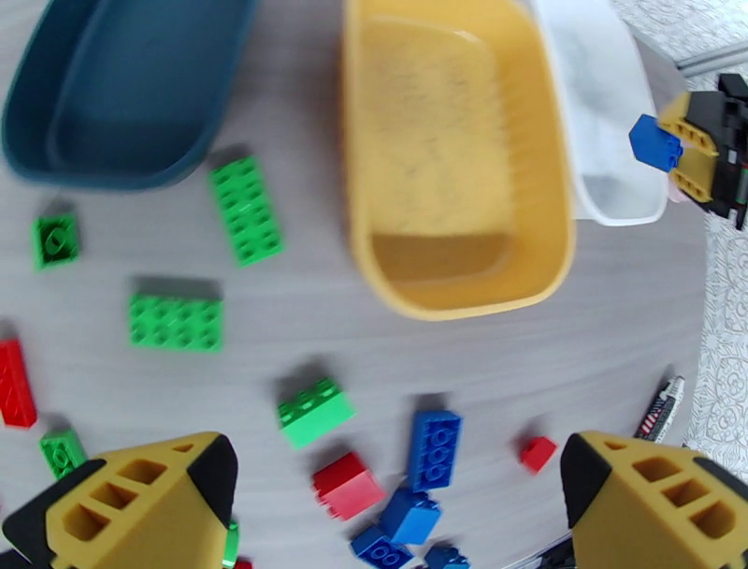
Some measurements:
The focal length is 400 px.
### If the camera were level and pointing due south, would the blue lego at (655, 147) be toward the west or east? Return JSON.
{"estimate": "west"}

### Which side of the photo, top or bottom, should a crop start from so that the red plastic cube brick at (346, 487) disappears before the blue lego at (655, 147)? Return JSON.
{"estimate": "bottom"}

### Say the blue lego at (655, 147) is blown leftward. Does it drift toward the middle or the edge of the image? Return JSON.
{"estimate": "the middle"}

